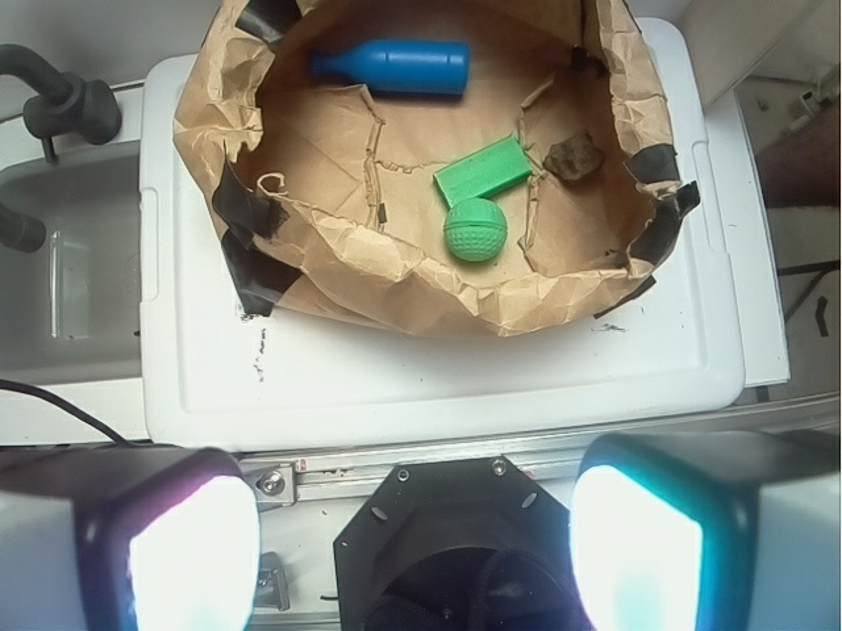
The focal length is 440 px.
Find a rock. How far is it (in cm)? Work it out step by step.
Pixel: (574, 158)
Opposite edges: (551, 172), (593, 145)
Apparent size = sqrt((593 - 551)**2 + (172 - 145)**2) = 50 px
True size ~ 3.2 cm
Distance = focal length * true size / apparent size = 440 * 3.2 / 50 = 28.2 cm
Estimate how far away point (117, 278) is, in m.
0.317
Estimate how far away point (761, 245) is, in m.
0.297
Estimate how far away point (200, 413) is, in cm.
29.4
